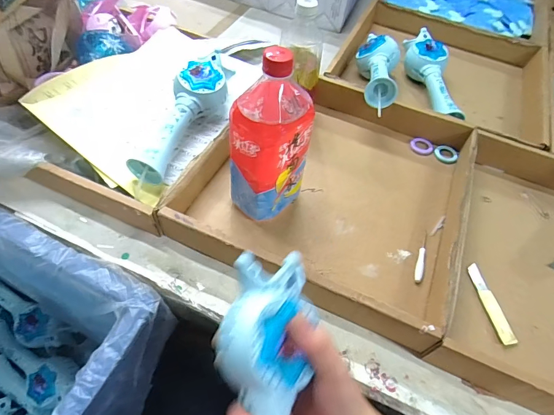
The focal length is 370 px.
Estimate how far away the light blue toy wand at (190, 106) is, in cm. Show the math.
Edges: (218, 50), (143, 181)
Physical span across the view ≈ 21.3 cm
Span in pixels = √((218 − 143)² + (181 − 50)²) = 151 px
Depth = focal length × physical span / span in pixels = 370 × 21.3 / 151 = 52.2 cm
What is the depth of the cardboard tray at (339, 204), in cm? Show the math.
Edges: (176, 187), (451, 316)
Physical span across the view ≈ 43.8 cm
Span in pixels = √((451 − 176)² + (316 − 187)²) = 304 px
Depth = focal length × physical span / span in pixels = 370 × 43.8 / 304 = 53.3 cm
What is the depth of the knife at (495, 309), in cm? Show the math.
Edges: (469, 265), (511, 345)
Physical span across the view ≈ 11.5 cm
Span in pixels = √((511 − 469)² + (345 − 265)²) = 90 px
Depth = focal length × physical span / span in pixels = 370 × 11.5 / 90 = 47.3 cm
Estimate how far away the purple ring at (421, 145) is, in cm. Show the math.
Edges: (409, 146), (434, 146)
Physical span across the view ≈ 4.1 cm
Span in pixels = 434 − 409 = 25 px
Depth = focal length × physical span / span in pixels = 370 × 4.1 / 25 = 60.7 cm
